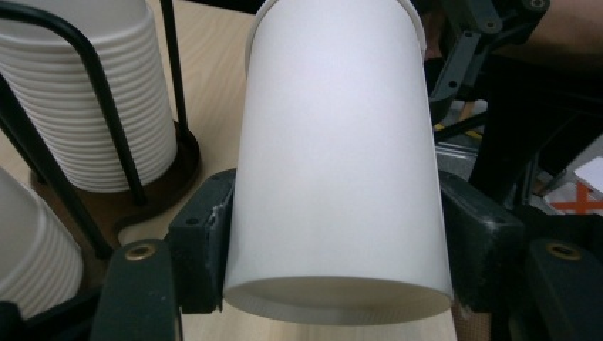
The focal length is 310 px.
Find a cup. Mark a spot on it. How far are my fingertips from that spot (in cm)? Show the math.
Where the fingertips would meet: pixel (328, 191), depth ≈ 11.4 cm
Cup: pixel (334, 164), depth ≈ 6.2 cm
Ahead = object depth − fingertip depth = 6.2 − 11.4 = -5.2 cm
Right of the fingertips ≈ -0.3 cm
Down from the fingertips ≈ -0.9 cm
Total distance = √(ahead² + right² + down²) = √((-5.2)² + (-0.3)² + (-0.9)²) = 5.3 cm
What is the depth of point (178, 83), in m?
0.208
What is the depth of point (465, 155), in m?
1.380
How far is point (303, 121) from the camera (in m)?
0.067
